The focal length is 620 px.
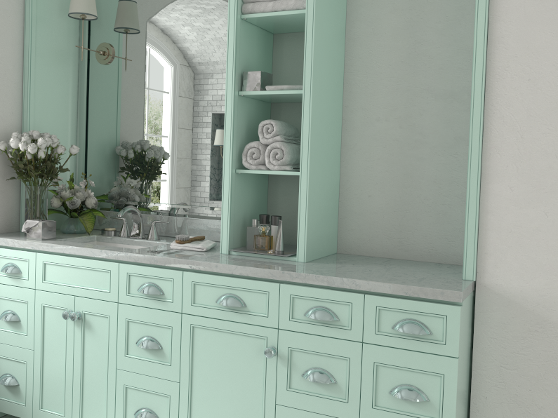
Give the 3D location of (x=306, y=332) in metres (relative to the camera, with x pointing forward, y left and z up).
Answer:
(2.82, -0.12, -0.55)

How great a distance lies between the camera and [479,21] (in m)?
2.70

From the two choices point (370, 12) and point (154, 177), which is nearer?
point (370, 12)

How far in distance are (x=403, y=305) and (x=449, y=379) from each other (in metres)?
0.34

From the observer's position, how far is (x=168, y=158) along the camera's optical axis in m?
3.98

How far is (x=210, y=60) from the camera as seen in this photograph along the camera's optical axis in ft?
12.5

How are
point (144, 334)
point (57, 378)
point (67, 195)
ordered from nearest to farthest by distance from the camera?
1. point (144, 334)
2. point (57, 378)
3. point (67, 195)

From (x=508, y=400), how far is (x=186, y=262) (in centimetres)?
160

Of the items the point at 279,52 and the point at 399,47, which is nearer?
the point at 399,47

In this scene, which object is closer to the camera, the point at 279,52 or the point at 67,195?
the point at 279,52

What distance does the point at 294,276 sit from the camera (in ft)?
9.27

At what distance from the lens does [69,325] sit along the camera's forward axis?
345 centimetres

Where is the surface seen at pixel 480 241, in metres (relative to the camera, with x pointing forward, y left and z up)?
(2.76, -0.89, -0.14)

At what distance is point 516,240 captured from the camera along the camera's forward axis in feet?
8.85

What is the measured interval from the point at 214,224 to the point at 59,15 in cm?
176

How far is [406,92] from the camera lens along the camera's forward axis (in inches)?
130

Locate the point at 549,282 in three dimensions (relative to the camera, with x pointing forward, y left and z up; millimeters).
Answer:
(2645, -1148, -313)

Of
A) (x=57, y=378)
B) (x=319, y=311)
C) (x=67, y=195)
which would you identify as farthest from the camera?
(x=67, y=195)

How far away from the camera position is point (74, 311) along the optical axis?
3429 millimetres

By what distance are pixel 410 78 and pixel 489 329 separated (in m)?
1.35

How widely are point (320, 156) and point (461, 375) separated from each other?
126 cm

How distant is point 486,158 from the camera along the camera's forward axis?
2734 millimetres

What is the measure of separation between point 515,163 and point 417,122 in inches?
28.0
